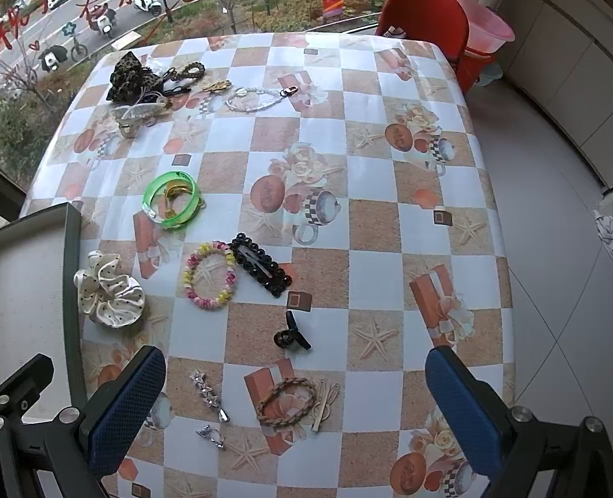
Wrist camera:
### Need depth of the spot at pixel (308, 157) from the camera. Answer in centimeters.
39.4 cm

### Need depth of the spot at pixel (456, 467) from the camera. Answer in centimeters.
25.6 cm

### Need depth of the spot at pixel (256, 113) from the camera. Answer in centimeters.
42.3 cm

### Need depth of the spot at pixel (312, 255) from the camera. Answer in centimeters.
34.7 cm

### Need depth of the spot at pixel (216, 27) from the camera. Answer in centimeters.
156.2 cm

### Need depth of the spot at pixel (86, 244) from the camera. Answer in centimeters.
34.4 cm

